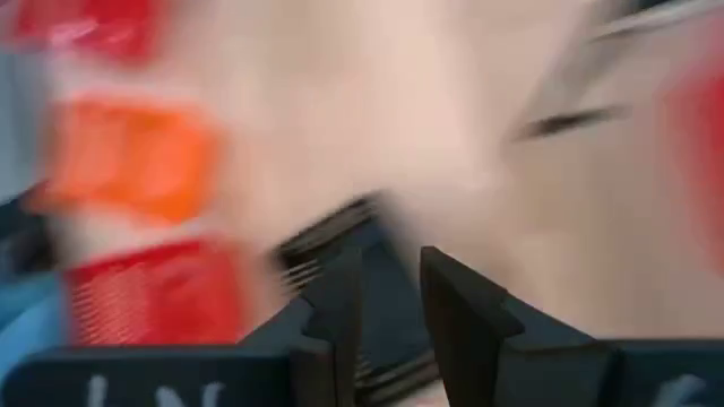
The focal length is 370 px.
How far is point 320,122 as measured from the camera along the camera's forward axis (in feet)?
1.189

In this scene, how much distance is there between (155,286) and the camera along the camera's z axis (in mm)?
346

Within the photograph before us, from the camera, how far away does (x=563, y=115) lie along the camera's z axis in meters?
0.292

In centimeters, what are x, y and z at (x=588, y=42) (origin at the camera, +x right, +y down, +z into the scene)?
(18.8, -13.3, 29.8)

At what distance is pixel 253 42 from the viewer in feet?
1.270

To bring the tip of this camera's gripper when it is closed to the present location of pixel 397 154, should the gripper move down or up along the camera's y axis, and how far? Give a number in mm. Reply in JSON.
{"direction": "up", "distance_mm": 63}

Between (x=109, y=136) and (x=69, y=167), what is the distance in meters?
0.054

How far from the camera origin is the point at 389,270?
0.955 feet

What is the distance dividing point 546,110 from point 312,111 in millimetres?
212

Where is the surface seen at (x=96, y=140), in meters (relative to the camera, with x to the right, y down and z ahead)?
(-0.283, -0.068, 0.388)

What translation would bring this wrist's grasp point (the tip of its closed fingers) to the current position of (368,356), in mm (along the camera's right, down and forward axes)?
(-5, 100, 174)

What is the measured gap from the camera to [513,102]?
0.990ft

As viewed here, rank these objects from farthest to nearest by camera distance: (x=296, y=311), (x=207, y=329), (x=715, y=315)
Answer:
1. (x=207, y=329)
2. (x=715, y=315)
3. (x=296, y=311)

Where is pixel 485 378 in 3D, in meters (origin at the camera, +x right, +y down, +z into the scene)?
(0.022, 0.031, 0.065)

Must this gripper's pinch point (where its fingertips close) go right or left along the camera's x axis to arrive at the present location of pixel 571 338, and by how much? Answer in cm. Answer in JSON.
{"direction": "right", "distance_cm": 2.3}

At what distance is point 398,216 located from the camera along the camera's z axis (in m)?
0.307

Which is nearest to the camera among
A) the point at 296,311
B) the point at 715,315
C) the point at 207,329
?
the point at 296,311

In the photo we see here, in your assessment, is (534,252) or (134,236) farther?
(134,236)

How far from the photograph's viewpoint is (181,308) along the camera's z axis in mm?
335

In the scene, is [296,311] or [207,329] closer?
[296,311]

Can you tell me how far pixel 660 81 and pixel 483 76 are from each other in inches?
5.21

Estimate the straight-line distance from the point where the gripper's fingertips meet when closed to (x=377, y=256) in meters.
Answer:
0.187

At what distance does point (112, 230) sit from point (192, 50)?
223 mm

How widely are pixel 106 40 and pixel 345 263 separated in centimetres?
47.6

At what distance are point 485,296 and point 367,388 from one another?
0.242 m

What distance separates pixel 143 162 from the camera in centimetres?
36.7
